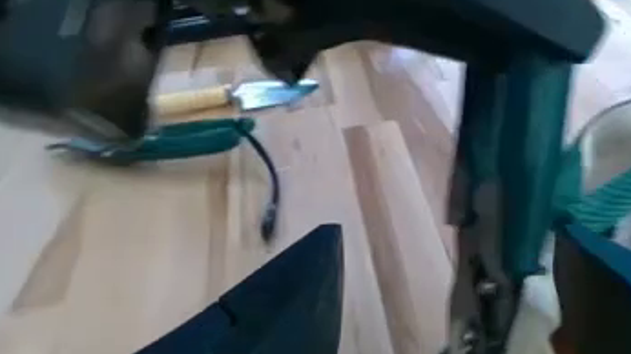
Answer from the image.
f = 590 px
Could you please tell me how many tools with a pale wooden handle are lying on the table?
Just one
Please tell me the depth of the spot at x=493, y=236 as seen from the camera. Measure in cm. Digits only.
13.7
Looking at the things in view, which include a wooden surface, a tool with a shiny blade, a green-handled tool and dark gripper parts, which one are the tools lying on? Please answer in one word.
Surface
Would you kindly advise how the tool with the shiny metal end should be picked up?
Please grasp it by its pale handle and keep clear of the metal end.
